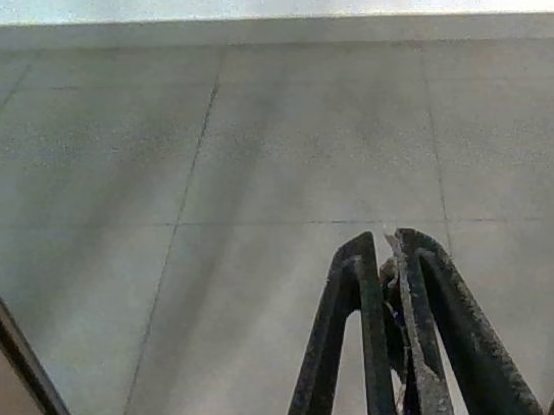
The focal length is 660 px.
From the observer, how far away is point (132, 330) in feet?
4.205

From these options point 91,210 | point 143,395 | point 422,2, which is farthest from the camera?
point 422,2

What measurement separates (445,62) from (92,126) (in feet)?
3.280

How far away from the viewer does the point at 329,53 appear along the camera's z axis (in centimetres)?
198.2

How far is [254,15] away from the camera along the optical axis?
2.115 metres

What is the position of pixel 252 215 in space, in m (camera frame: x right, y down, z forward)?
(-0.051, 0.021, 1.510)

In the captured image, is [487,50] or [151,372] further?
[487,50]

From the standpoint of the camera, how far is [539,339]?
1176mm

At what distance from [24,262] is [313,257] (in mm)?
623

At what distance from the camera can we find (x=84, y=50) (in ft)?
6.940

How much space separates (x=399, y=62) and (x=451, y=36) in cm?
20.8

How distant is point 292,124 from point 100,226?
1.840 ft

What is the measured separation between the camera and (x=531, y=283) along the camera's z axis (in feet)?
4.178

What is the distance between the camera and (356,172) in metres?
1.584

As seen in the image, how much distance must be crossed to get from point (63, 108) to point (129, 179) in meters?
0.404

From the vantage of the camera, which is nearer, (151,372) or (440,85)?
(151,372)

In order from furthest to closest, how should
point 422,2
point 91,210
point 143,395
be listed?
point 422,2, point 91,210, point 143,395

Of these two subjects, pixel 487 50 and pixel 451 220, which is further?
pixel 487 50

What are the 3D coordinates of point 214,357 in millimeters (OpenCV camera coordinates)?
(-113, 280, 1213)

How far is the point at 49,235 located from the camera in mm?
1513

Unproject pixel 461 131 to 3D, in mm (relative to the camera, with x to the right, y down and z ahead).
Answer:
(475, -194, 1663)

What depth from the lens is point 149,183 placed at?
162.8cm

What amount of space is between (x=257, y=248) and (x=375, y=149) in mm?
427
